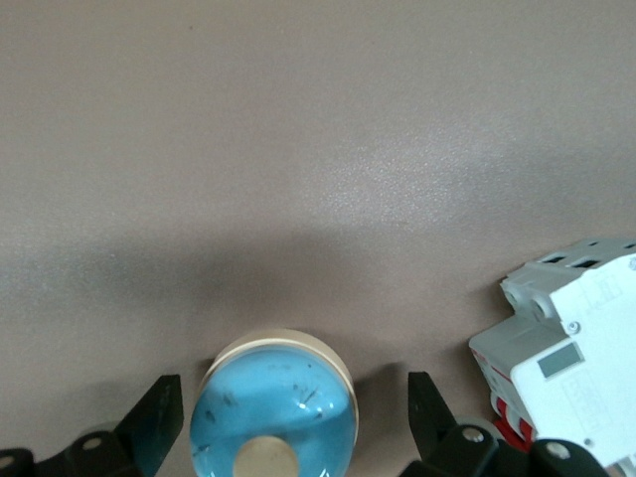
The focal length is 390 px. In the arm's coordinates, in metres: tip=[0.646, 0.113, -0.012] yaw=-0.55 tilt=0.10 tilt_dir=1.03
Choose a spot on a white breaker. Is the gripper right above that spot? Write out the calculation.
White breaker: pixel (572, 364)
Spot straight below the gripper: (294, 380)
Gap right in the image ≈ 0.091 m
Gap up in the image ≈ 0.020 m
Image right, in the arm's axes = (cos(yaw), sin(yaw)) = (cos(-0.55), sin(-0.55)) = (0.853, -0.523)
Image up, in the arm's axes = (-sin(yaw), cos(yaw)) = (0.523, 0.853)
Move = gap right * image right + gap up * image up = 0.091 * (0.853, -0.523) + 0.020 * (0.523, 0.853) = (0.088, -0.031) m
New position = tip + move = (0.646, 0.113) + (0.088, -0.031) = (0.734, 0.082) m
Distance to move = sqrt(0.088^2 + (-0.031)^2) = 0.093 m
Lined up (within 0.02 m)? 0.093 >= 0.02, so no
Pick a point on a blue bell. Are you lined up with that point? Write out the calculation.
Blue bell: pixel (276, 407)
Spot straight below the gripper: (294, 380)
Gap right in the image ≈ -0.002 m
Gap up in the image ≈ 0.008 m, ignoring height (the point only appears below the landing spot because of the viewpoint)
Image right, in the arm's axes = (cos(yaw), sin(yaw)) = (cos(-0.55), sin(-0.55)) = (0.853, -0.523)
Image up, in the arm's axes = (-sin(yaw), cos(yaw)) = (0.523, 0.853)
Move = gap right * image right + gap up * image up = -0.002 * (0.853, -0.523) + 0.008 * (0.523, 0.853) = (0.002, 0.008) m
New position = tip + move = (0.646, 0.113) + (0.002, 0.008) = (0.648, 0.121) m
Distance to move = sqrt(0.002^2 + 0.008^2) = 0.008 m
Lined up (within 0.02 m)? 0.008 < 0.02, so yes
